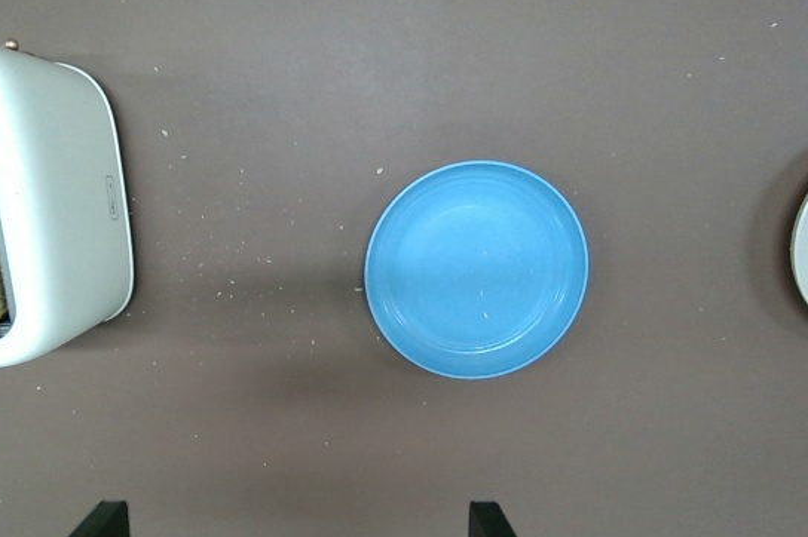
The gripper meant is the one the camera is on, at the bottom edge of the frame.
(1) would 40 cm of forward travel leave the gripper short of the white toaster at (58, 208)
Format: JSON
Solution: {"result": false}
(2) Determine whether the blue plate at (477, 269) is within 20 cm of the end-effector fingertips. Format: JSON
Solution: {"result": false}
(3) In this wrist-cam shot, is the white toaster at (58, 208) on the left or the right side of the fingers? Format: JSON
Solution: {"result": "left"}
